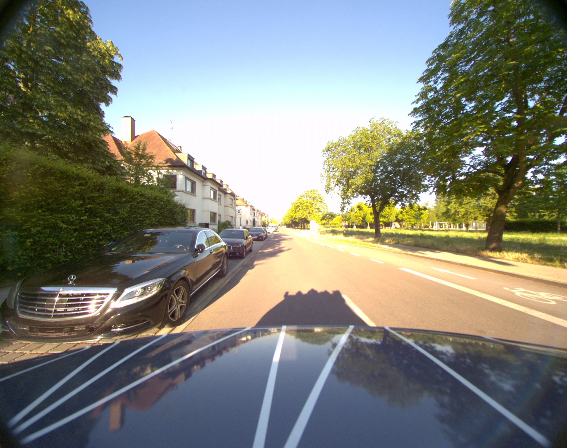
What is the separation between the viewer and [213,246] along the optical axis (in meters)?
5.41

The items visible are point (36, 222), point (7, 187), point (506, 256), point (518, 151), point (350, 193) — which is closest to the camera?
point (7, 187)

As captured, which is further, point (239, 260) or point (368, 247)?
point (368, 247)

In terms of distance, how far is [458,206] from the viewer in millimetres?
33188

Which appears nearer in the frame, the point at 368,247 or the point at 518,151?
the point at 518,151

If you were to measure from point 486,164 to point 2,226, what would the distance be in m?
15.4

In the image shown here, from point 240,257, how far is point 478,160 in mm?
13884

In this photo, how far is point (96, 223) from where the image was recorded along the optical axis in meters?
6.28

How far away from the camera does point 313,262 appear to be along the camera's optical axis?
9.10 meters

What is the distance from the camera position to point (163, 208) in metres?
9.89

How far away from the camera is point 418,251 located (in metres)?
11.0

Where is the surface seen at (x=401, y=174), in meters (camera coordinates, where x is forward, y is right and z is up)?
(15.06, 8.81, 3.87)

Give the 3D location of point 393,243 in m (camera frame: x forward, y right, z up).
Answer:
(14.95, 8.15, -1.31)

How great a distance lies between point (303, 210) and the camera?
194 feet

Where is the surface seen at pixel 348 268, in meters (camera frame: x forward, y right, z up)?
(7.54, 2.42, -1.60)

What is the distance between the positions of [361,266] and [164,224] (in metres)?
9.39

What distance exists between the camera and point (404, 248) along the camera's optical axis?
12.4 metres

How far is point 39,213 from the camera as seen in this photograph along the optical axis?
15.6ft

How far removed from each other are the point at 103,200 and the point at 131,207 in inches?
50.7

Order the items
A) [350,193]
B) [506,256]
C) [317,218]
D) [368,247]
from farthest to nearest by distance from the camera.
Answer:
[317,218] → [350,193] → [368,247] → [506,256]

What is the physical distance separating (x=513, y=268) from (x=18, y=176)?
45.3ft

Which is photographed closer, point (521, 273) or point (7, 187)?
point (7, 187)

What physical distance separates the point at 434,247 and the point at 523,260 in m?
4.01
